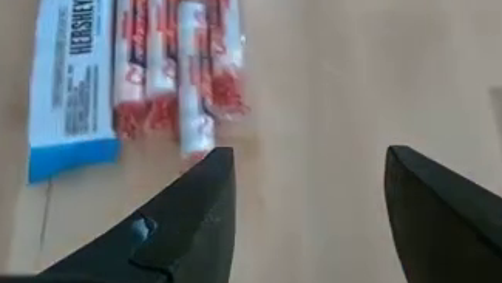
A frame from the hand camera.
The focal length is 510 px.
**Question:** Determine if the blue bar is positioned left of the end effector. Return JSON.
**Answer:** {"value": true}

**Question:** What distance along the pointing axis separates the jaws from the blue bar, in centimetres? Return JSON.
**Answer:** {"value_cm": 8.6}

